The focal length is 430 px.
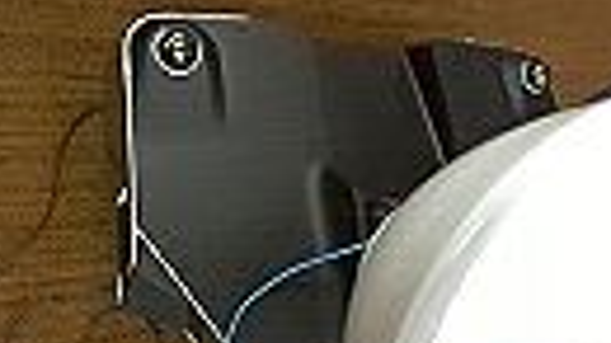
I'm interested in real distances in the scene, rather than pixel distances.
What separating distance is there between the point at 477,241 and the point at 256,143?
0.350 m

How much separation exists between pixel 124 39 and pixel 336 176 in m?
0.273

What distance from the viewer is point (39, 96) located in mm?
562

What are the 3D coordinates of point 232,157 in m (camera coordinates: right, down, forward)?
(-0.079, -0.015, 0.459)

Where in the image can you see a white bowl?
(547, 270)

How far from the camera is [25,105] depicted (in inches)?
22.15

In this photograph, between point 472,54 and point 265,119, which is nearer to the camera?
point 265,119

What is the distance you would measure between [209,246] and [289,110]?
187mm

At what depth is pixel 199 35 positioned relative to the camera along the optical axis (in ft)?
1.578

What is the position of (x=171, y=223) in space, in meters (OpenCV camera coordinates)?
(-0.132, 0.051, 0.413)

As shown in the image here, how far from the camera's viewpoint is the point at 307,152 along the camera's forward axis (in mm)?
493

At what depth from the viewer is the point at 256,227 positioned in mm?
440

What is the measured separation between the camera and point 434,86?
62.5 centimetres

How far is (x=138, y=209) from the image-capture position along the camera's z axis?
40.8 cm

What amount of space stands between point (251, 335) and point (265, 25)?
360 mm

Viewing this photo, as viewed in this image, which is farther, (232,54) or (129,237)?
(232,54)

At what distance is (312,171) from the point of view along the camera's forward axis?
0.485 m
